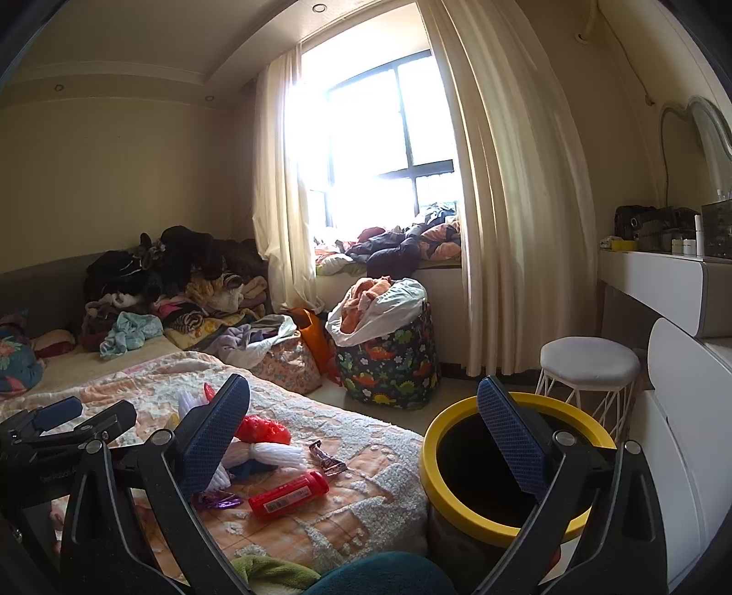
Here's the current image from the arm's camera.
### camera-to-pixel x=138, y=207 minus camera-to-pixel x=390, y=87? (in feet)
-1.1 feet

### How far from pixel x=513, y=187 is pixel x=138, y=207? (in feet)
8.9 feet

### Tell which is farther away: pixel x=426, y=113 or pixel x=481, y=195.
pixel x=426, y=113

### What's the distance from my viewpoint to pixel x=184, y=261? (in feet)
5.1 feet

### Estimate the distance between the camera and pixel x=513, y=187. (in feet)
3.5 feet

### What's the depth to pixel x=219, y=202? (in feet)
7.9 feet

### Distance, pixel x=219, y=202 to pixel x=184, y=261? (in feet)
3.8 feet

